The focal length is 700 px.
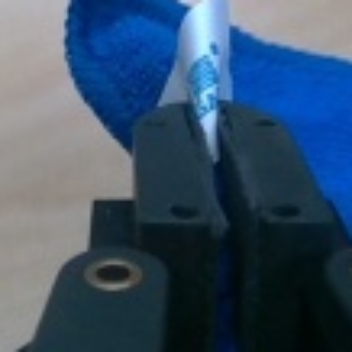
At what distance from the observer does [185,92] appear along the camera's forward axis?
0.425 feet

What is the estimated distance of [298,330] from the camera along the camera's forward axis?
81 mm

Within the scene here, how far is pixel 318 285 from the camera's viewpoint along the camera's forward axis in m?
0.075

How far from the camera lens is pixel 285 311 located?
80mm

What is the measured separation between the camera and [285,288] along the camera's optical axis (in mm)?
80

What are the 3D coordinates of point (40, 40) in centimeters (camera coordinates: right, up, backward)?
(-4.9, 4.8, -24.5)

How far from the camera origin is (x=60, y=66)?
23.9cm

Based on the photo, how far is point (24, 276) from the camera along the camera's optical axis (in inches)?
7.58

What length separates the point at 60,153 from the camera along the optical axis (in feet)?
0.712

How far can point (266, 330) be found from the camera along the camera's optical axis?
81 mm
